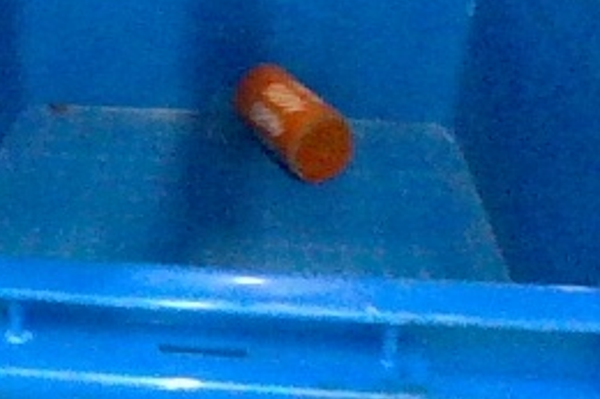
To grasp the orange cap, what opening width is needed? In cm, please. Answer in a sentence. I'd estimate 4.2 centimetres.
